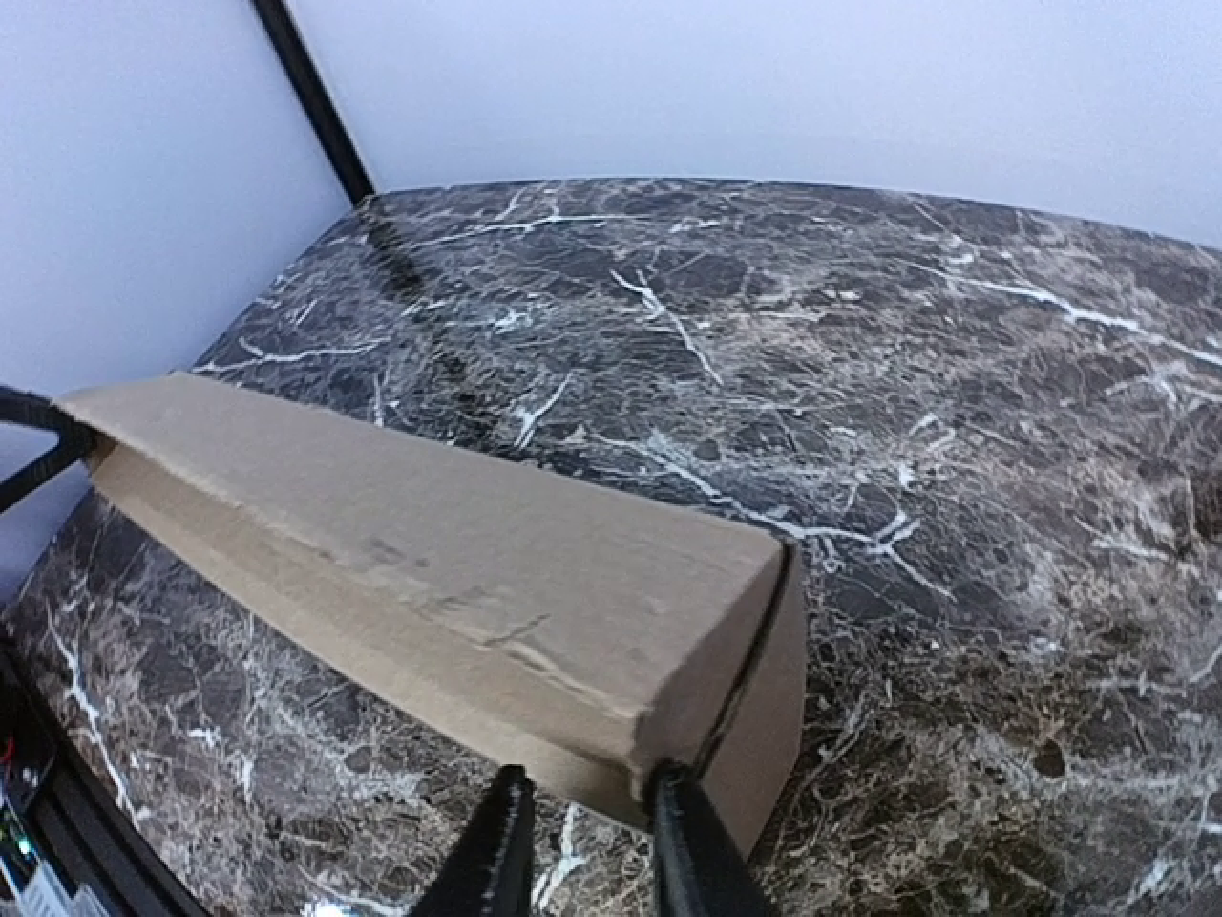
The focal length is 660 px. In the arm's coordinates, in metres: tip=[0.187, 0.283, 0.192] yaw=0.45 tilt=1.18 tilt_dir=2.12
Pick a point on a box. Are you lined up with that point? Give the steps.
Box: at (583, 631)
Going straight down, the gripper lands at: (708, 876)
Error right in the image ≈ 0.002 m
Error up in the image ≈ 0.022 m
Image right, in the arm's axes = (cos(yaw), sin(yaw)) = (cos(0.45), sin(0.45)) = (0.900, 0.435)
Image up, in the arm's axes = (-sin(yaw), cos(yaw)) = (-0.435, 0.900)
Move = error right × image right + error up × image up = 0.002 × (0.900, 0.435) + 0.022 × (-0.435, 0.900) = (-0.008, 0.021) m
New position = tip + move = (0.187, 0.283) + (-0.008, 0.021) = (0.179, 0.304) m
Distance to move = √((-0.008)² + 0.021²) = 0.022 m
Lined up (within 0.02 m)? 0.022 ≥ 0.02, so no
